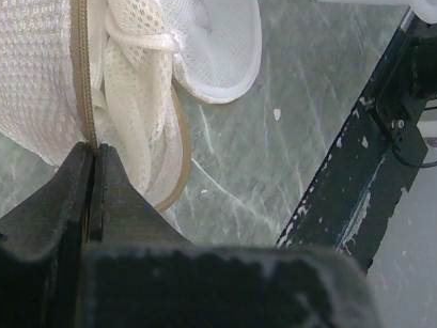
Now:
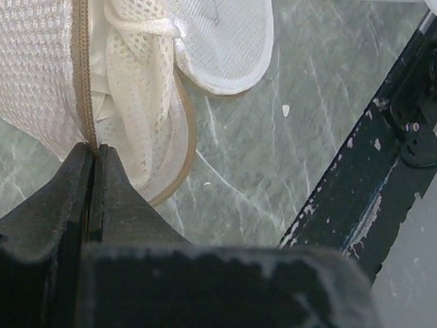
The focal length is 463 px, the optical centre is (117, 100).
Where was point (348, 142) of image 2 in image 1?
[337, 142]
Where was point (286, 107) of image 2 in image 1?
[277, 111]
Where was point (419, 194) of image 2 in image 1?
[405, 189]
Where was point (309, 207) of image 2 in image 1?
[302, 208]
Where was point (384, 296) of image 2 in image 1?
[376, 289]
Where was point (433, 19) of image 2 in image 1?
[413, 17]
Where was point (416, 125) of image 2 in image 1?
[401, 122]
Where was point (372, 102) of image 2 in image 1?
[358, 101]
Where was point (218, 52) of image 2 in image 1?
[211, 62]
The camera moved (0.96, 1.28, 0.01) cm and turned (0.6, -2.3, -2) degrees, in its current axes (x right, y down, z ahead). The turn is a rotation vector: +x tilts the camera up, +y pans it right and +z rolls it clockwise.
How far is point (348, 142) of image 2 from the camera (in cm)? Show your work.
In image 1: (337, 142)
Lens distortion: small
Without the rotation = (337, 142) rotated by (-0.6, 2.3, 2) degrees = (359, 156)
Shift in y = 156 - 142 = 14 px
Pixels from centre = 156 - 100 = 56 px
Depth = (focal length * move down - pixels from centre * move ahead) / shift = (463 * 1.28 - 56 * 0.01) / 14 = (592.64 - 0.56) / 14 = 592.08 / 14 = 42.3 cm
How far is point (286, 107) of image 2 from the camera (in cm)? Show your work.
In image 1: (277, 111)
Lens distortion: small
Without the rotation = (277, 111) rotated by (-0.6, 2.3, 2) degrees = (298, 122)
Shift in y = 122 - 107 = 15 px
Pixels from centre = 122 - 100 = 22 px
Depth = (focal length * move down - pixels from centre * move ahead) / shift = (463 * 1.28 - 22 * 0.01) / 15 = (592.64 - 0.22) / 15 = 592.42 / 15 = 39.5 cm
